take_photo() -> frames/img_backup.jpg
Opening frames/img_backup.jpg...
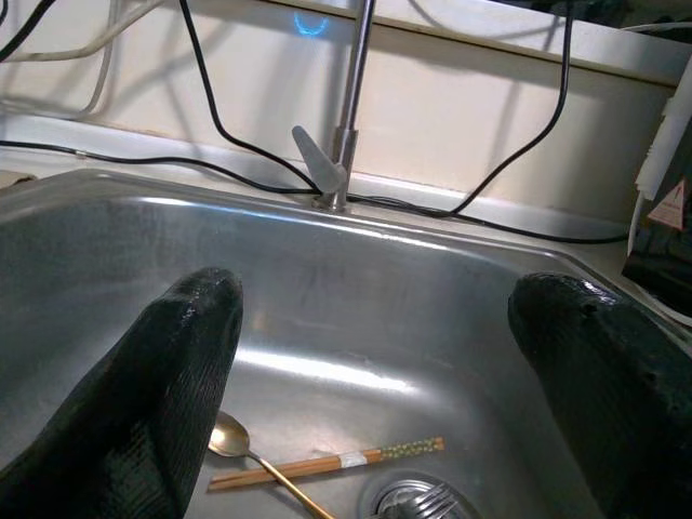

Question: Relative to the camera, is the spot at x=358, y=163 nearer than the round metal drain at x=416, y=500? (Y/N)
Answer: N

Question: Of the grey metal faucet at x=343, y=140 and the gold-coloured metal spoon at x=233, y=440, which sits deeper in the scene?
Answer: the grey metal faucet

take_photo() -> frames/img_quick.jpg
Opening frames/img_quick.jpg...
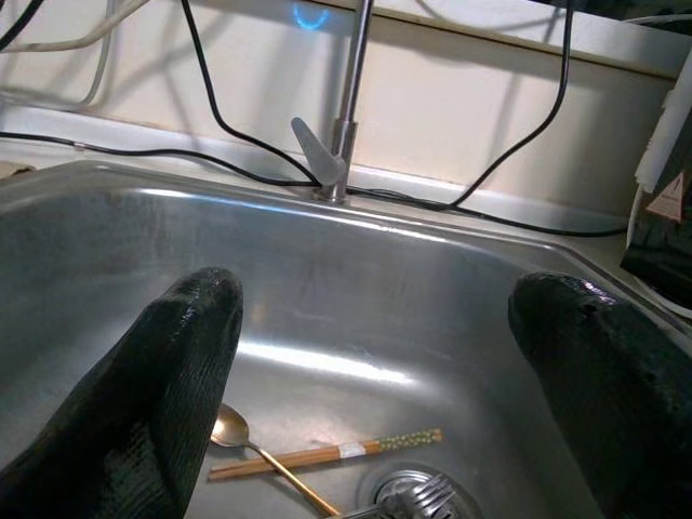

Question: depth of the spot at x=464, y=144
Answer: 54.5 centimeters

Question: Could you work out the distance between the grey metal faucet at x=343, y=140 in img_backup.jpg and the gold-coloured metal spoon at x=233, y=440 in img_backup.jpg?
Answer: 31.7 centimeters

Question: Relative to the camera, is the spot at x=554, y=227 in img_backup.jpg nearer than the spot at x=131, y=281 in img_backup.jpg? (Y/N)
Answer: N

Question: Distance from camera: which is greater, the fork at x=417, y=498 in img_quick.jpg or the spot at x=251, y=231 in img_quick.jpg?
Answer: the spot at x=251, y=231 in img_quick.jpg

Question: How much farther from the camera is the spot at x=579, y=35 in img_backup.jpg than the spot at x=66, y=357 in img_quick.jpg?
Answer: 6.9 centimeters

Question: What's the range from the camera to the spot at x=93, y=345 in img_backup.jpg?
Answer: 42.5 centimeters

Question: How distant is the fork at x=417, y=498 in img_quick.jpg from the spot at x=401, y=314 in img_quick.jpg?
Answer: 18.3 centimeters

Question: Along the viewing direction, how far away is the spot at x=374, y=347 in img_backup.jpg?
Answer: 50.2 centimeters

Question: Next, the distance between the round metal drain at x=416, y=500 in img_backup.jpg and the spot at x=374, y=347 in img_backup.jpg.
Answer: 16.2 centimeters

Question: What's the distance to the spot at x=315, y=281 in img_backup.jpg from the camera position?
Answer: 48.0 centimeters

